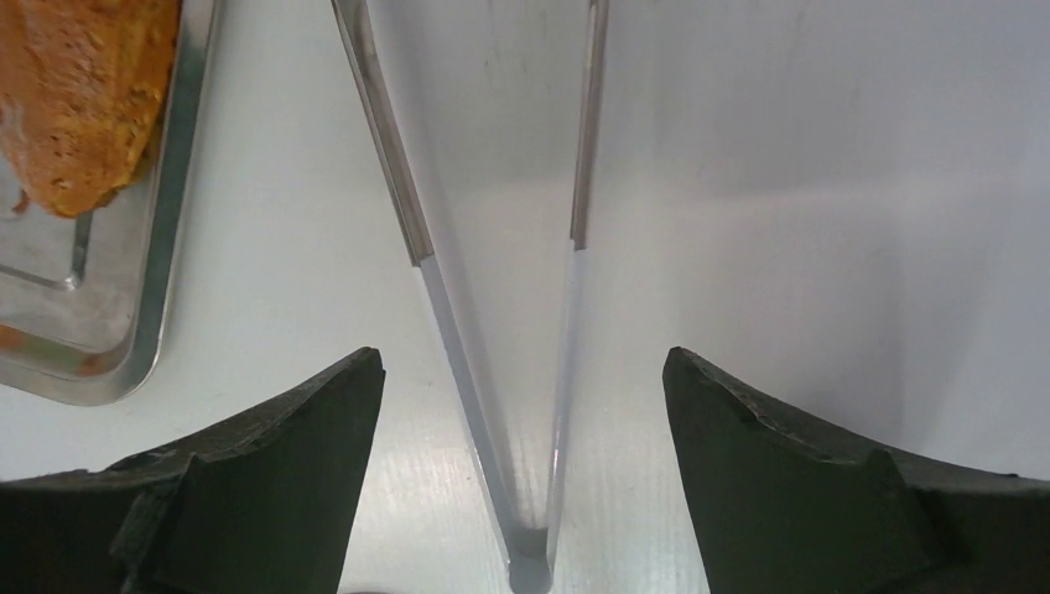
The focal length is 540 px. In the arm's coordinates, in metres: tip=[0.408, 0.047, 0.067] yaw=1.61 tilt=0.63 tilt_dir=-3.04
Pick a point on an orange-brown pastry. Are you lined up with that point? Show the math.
Orange-brown pastry: pixel (86, 48)
Going straight down, the gripper lands at: (531, 303)
Error right in the picture ~ -0.140 m
Error up in the picture ~ 0.088 m
Picture right, in the arm's axes = (cos(yaw), sin(yaw)) = (cos(1.61), sin(1.61)) = (-0.039, 0.999)
Picture up, in the arm's axes = (-sin(yaw), cos(yaw)) = (-0.999, -0.039)
Move = error right * picture right + error up * picture up = -0.140 * (-0.039, 0.999) + 0.088 * (-0.999, -0.039) = (-0.082, -0.143) m
New position = tip + move = (0.408, 0.047) + (-0.082, -0.143) = (0.326, -0.096) m
Distance to move = sqrt((-0.082)**2 + (-0.143)**2) = 0.165 m
Lined up (within 0.02 m)? 0.165 >= 0.02, so no
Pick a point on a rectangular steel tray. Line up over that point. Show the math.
Rectangular steel tray: pixel (86, 266)
Going straight down, the gripper lands at: (531, 303)
Error right in the picture ~ -0.175 m
Error up in the picture ~ 0.014 m
Picture right, in the arm's axes = (cos(yaw), sin(yaw)) = (cos(1.61), sin(1.61)) = (-0.039, 0.999)
Picture up, in the arm's axes = (-sin(yaw), cos(yaw)) = (-0.999, -0.039)
Move = error right * picture right + error up * picture up = -0.175 * (-0.039, 0.999) + 0.014 * (-0.999, -0.039) = (-0.007, -0.175) m
New position = tip + move = (0.408, 0.047) + (-0.007, -0.175) = (0.401, -0.128) m
Distance to move = sqrt((-0.007)**2 + (-0.175)**2) = 0.175 m
Lined up before the move (within 0.02 m)? 0.175 >= 0.02, so no
